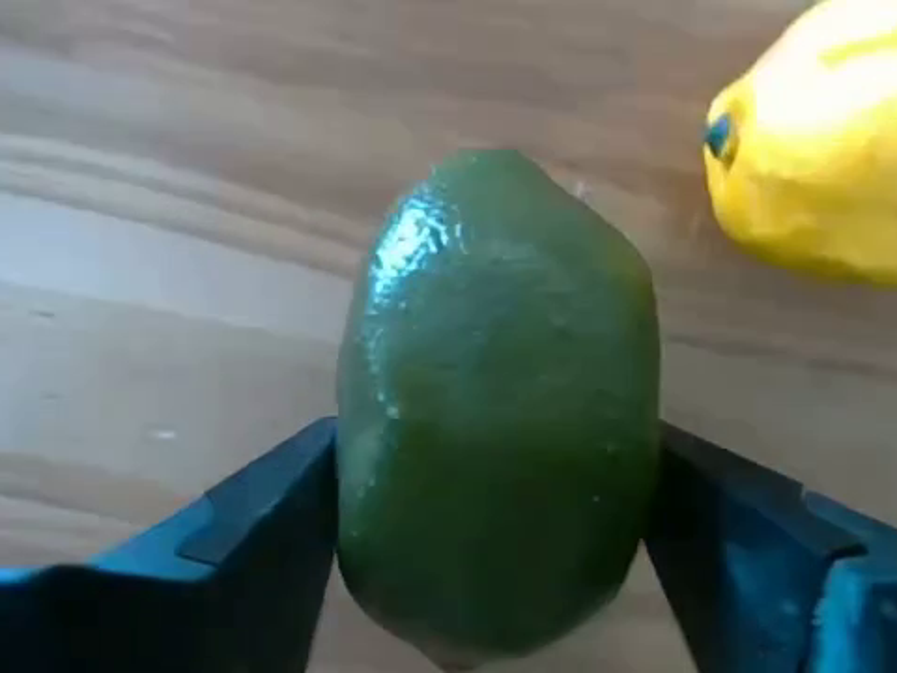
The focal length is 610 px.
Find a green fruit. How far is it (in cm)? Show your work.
Position in the image: (499, 352)
Opposite edges: (341, 410), (656, 410)
Size in the image = 656 - 341 = 315 px
Physical size ~ 3.9 cm
Depth = focal length * physical size / size in the image = 610 * 3.9 / 315 = 7.6 cm
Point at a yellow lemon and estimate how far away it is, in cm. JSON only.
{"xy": [866, 150], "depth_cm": 8.0}
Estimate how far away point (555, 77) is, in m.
0.113
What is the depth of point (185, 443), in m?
0.123
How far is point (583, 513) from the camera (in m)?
0.072
